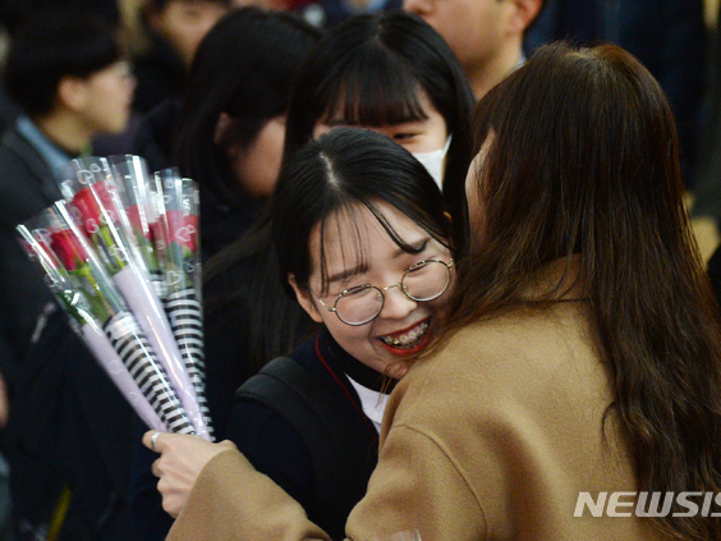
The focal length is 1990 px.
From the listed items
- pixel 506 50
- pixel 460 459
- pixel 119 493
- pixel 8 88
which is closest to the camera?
pixel 460 459

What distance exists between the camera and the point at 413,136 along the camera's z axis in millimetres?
4258

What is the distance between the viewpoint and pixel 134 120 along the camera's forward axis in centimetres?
929

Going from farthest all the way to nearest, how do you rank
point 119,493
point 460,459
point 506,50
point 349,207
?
1. point 506,50
2. point 119,493
3. point 349,207
4. point 460,459

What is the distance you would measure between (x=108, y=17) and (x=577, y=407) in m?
8.44

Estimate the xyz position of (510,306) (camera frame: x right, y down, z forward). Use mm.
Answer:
(211, 50, 2797)

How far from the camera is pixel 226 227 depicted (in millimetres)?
4687

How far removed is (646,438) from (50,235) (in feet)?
4.29

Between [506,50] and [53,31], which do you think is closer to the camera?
[506,50]

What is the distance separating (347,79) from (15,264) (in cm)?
319

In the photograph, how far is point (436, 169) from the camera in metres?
4.27

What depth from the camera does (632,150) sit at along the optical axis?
2747mm

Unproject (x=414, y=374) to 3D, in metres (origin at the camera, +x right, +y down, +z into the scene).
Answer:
(0.08, 0.14, 2.77)

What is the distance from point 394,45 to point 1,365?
11.3ft

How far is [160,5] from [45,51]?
152cm

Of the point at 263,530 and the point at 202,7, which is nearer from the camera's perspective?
the point at 263,530

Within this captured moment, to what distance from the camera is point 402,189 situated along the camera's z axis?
337 centimetres

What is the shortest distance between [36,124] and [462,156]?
393 cm

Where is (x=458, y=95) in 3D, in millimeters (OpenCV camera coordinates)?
(214, -383, 4360)

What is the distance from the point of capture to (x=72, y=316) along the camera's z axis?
3.53m

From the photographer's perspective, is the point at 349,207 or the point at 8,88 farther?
the point at 8,88

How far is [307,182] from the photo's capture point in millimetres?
3445

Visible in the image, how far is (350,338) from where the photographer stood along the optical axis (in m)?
3.35
